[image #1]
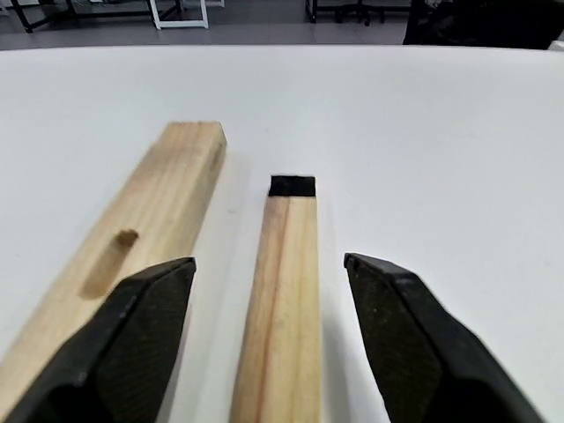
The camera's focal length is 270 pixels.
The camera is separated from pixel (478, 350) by 54mm.
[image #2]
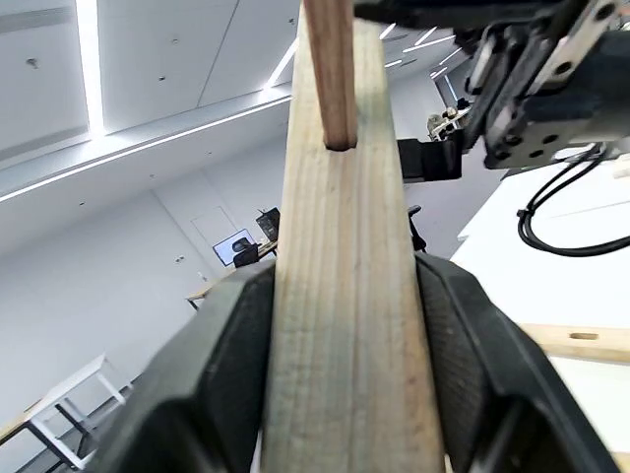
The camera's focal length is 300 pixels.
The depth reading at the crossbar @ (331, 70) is 87mm.
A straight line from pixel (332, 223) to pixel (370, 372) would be 43mm long.
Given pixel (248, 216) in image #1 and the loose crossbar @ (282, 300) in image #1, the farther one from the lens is pixel (248, 216) in image #1.
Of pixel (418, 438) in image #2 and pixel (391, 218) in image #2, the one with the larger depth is pixel (391, 218) in image #2.
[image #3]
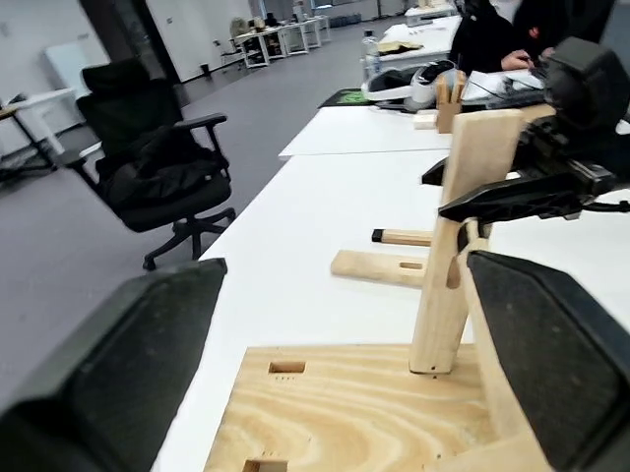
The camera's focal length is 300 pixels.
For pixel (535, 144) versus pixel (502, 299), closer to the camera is pixel (502, 299).
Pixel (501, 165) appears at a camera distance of 194mm.
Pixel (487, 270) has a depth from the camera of 87mm.
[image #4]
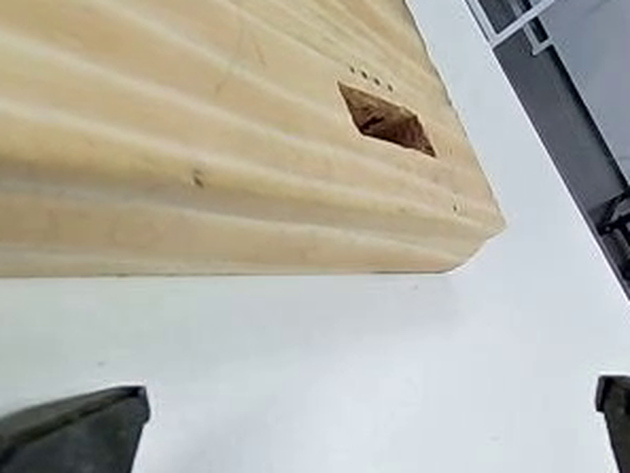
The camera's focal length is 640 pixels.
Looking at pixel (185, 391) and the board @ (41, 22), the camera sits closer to the board @ (41, 22).
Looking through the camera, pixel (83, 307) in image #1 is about 93mm away.
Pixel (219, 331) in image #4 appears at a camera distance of 122mm.
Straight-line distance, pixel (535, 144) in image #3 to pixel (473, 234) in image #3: 100mm.
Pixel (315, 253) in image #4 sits 140mm from the camera.
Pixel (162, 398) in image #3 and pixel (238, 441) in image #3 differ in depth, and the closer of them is pixel (162, 398) in image #3.
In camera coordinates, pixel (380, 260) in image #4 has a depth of 165mm.
